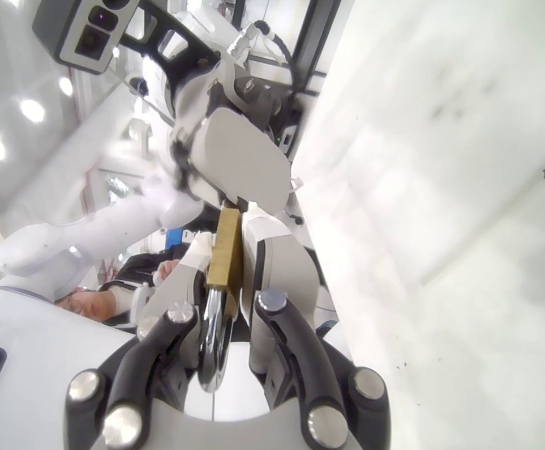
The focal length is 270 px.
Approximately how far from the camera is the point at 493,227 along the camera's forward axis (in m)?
0.198

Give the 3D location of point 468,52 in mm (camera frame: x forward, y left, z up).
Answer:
(237, -158, 138)

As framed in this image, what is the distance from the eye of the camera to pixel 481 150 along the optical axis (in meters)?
0.214

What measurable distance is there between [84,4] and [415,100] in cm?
28.5

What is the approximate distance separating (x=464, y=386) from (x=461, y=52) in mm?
260

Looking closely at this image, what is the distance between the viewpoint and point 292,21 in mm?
3286

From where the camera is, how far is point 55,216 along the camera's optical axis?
3.606 m

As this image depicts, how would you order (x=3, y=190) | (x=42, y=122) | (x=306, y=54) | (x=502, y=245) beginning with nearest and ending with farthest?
(x=502, y=245), (x=306, y=54), (x=3, y=190), (x=42, y=122)

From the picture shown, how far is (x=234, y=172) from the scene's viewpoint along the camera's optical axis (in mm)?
136

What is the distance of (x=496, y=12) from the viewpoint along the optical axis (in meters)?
0.215

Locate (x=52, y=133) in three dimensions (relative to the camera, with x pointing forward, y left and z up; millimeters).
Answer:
(3962, 3490, 1487)

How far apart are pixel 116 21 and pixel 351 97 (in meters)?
0.345

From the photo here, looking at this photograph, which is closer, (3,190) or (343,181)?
(343,181)

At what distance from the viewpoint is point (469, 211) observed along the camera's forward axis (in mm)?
215

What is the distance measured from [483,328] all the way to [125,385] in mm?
222

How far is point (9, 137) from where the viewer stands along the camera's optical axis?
3.189 meters

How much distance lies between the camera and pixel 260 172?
0.149m

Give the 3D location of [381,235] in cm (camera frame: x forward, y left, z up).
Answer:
(30.4, -11.5, -1.2)

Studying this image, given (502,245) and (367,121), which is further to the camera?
(367,121)

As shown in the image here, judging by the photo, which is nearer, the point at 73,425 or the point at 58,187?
the point at 73,425

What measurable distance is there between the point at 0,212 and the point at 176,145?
469.4 cm

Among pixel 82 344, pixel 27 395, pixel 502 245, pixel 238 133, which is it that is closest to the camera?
pixel 238 133

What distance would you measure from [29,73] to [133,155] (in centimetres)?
183.4
